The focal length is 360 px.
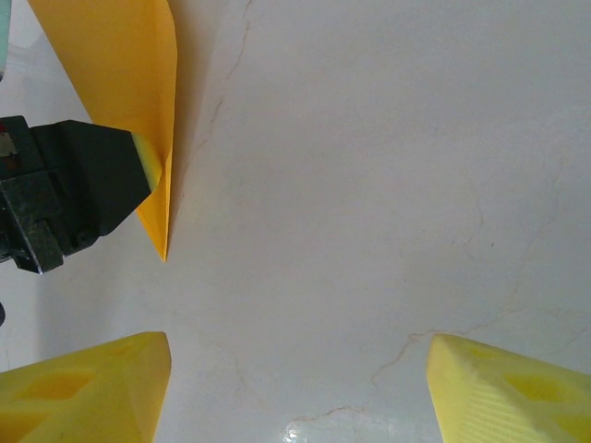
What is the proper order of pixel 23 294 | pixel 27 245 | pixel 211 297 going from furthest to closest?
pixel 23 294, pixel 211 297, pixel 27 245

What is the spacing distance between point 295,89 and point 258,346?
0.140 metres

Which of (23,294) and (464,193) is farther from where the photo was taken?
(23,294)

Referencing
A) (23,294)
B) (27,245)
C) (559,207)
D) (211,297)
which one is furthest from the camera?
(23,294)

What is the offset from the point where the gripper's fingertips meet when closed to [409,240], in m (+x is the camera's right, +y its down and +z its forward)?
(0.047, -0.026, 0.059)

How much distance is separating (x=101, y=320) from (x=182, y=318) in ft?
0.358

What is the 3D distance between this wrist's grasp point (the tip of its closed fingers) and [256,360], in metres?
0.120

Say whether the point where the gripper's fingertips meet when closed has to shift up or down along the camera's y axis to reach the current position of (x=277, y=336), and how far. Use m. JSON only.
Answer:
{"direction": "down", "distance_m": 0.028}

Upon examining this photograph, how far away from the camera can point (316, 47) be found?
17.8 cm

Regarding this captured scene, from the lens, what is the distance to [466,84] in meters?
0.139

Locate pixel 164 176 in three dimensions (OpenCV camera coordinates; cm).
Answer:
(-8.4, -2.9, 23.5)

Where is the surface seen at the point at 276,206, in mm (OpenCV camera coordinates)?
(-9, -8, 193)

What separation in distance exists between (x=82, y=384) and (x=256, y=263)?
13.2 centimetres

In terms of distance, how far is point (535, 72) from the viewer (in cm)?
12.6

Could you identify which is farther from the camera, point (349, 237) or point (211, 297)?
point (211, 297)

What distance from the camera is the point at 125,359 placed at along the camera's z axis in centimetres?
7.5

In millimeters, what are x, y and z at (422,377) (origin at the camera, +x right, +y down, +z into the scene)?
(54, 65, 150)

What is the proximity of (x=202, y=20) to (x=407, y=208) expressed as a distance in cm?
17.5

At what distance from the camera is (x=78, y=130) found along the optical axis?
0.579 feet

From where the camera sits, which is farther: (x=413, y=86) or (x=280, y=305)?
(x=280, y=305)

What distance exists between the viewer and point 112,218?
0.617 feet

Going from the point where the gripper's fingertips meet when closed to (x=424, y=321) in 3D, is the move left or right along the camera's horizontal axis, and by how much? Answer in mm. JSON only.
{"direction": "right", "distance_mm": 53}

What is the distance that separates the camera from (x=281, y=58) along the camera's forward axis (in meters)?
0.190

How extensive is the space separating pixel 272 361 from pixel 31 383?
14.2 cm

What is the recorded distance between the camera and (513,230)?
0.429 feet

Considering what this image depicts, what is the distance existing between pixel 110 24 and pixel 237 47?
92mm

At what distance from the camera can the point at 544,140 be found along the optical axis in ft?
0.410
